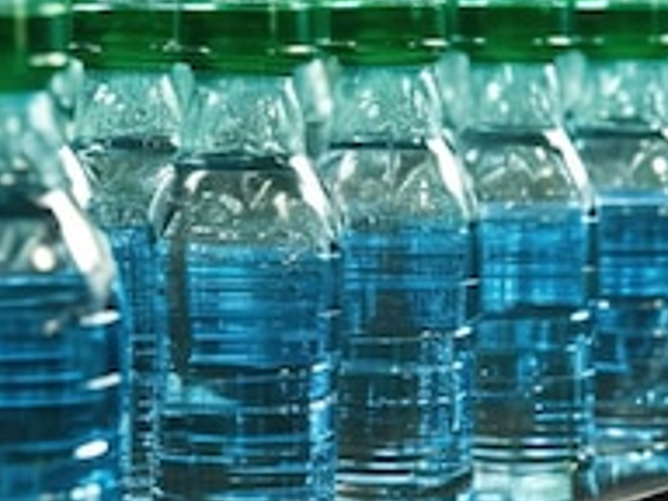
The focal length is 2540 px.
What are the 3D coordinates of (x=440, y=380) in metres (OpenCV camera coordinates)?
(0.05, 0.06, 1.23)

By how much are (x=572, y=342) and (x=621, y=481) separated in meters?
0.08

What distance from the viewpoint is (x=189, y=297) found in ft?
3.78

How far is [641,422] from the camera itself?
4.56ft

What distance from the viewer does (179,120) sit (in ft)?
4.01

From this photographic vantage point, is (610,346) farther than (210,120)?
Yes

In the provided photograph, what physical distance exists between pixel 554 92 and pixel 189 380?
29 cm

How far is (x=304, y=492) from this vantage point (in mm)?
1144

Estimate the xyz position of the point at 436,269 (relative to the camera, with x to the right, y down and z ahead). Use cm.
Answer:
(5, 1, 123)

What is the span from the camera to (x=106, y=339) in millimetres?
999

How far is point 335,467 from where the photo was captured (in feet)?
3.90

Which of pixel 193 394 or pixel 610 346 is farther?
pixel 610 346

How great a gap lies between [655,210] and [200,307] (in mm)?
359

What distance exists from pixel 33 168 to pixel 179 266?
19cm

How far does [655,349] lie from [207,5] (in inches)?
15.6

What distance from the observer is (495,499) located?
128 cm

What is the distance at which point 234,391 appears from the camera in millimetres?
1148

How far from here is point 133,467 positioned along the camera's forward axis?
3.75ft

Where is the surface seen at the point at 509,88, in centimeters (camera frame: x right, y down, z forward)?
(9, -8, 132)

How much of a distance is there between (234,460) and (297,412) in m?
0.04

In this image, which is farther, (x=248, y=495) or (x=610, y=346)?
(x=610, y=346)
